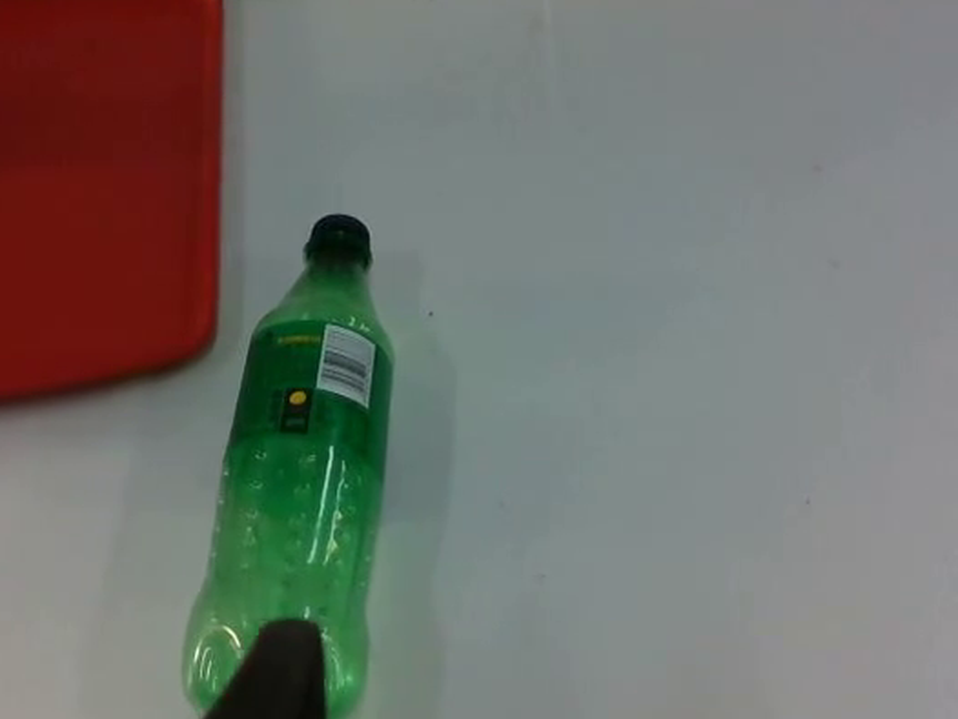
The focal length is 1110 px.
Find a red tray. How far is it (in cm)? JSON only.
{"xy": [33, 253], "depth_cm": 55.7}
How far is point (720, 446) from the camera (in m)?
0.477
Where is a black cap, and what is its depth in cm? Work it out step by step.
Pixel: (341, 235)
Endpoints: (312, 235), (370, 243)
Apparent size = √((370 − 312)² + (243 − 235)²) = 59 px
Actual size ≈ 2.7 cm
Distance from the camera = focal length × actual size / apparent size = 1110 × 2.7 / 59 = 50.8 cm
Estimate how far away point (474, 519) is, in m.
0.457
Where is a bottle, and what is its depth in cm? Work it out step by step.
Pixel: (299, 496)
Endpoints: (226, 454), (382, 480)
Apparent size = √((382 − 226)² + (480 − 454)²) = 158 px
Actual size ≈ 6.0 cm
Distance from the camera = focal length × actual size / apparent size = 1110 × 6.0 / 158 = 42.2 cm
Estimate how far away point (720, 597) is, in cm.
43.2
